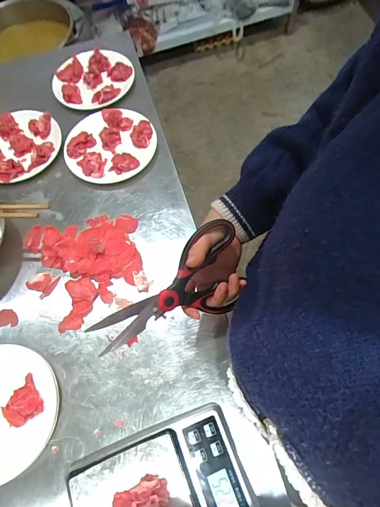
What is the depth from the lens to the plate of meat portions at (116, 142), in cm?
62.8
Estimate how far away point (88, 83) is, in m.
0.698
